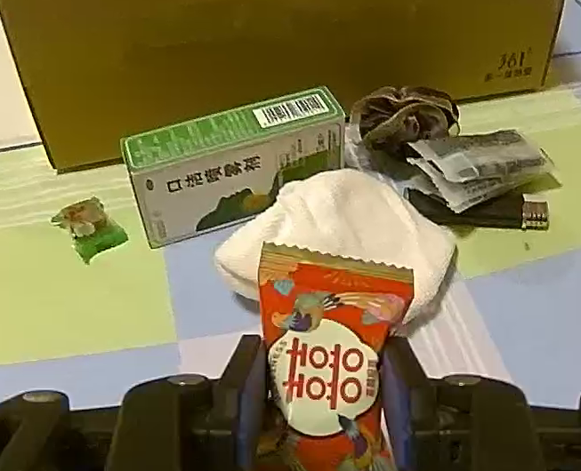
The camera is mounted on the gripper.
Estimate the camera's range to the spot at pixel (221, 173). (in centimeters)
33.9
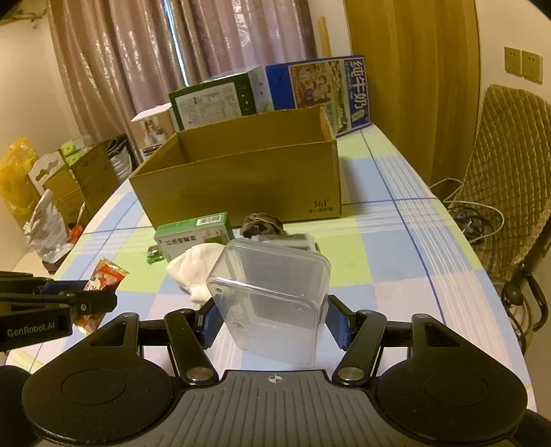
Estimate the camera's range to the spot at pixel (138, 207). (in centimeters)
56.4
